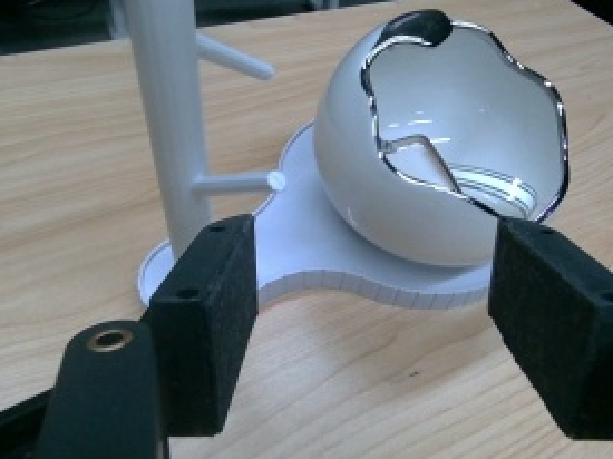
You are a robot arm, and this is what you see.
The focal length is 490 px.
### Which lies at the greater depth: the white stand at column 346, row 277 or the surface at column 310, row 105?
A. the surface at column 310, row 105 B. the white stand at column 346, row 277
A

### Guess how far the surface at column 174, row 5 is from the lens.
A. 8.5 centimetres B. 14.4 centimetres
B

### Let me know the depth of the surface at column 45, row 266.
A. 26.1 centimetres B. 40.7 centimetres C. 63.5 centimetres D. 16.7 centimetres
A

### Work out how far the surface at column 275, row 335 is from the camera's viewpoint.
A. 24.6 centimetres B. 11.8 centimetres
A

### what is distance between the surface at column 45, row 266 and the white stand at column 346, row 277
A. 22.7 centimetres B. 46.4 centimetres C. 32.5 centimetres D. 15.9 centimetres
D

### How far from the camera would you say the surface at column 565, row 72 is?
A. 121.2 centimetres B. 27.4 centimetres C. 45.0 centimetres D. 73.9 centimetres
C

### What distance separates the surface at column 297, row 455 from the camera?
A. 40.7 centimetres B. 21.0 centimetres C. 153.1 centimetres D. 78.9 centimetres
B

